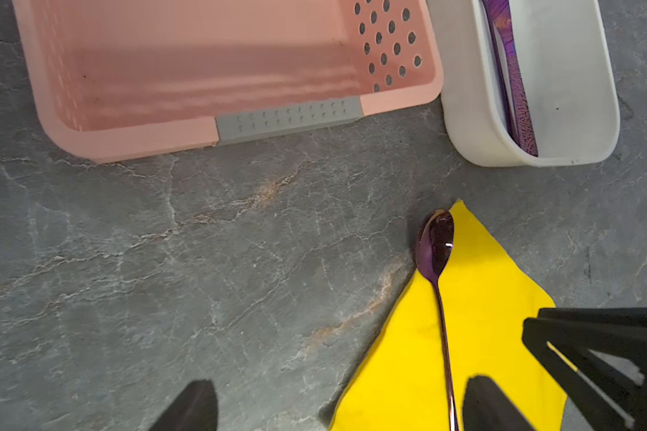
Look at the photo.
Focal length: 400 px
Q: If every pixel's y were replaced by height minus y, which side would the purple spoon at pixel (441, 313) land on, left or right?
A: right
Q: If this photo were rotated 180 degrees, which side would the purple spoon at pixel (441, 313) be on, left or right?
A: left
